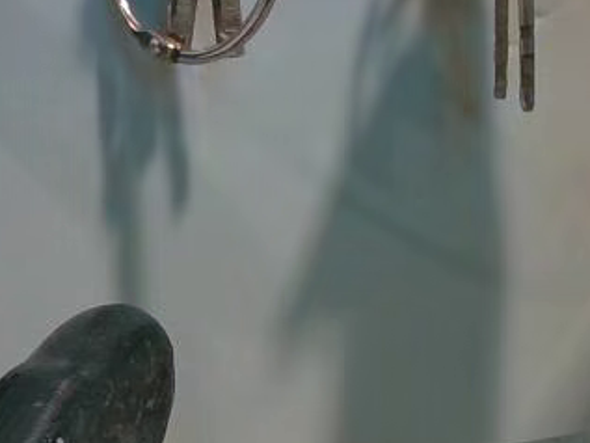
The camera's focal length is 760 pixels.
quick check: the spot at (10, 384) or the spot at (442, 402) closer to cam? the spot at (10, 384)
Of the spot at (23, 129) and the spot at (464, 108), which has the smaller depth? the spot at (23, 129)
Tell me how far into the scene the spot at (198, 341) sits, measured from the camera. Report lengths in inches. 7.5in
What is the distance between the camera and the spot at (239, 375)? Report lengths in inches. 7.7in
